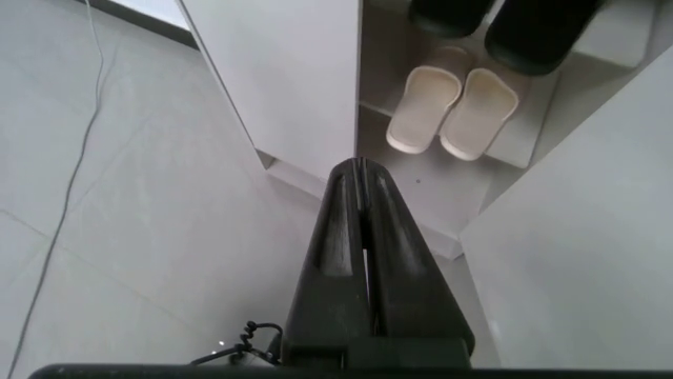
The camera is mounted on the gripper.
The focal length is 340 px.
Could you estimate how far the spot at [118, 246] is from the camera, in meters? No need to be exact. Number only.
1.0
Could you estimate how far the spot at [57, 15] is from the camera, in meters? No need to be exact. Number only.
1.3
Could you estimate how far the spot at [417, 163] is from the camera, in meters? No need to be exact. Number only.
0.8
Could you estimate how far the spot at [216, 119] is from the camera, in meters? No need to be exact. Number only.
1.1
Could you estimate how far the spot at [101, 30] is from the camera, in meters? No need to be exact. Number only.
1.3
